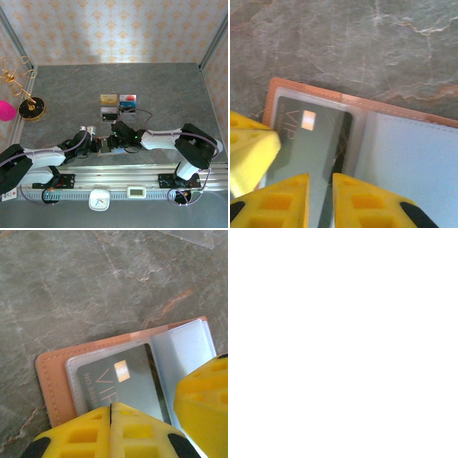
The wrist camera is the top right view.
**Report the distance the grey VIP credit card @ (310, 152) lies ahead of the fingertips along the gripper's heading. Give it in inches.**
1.0 inches

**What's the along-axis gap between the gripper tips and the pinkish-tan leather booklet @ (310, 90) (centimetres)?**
4.6 centimetres

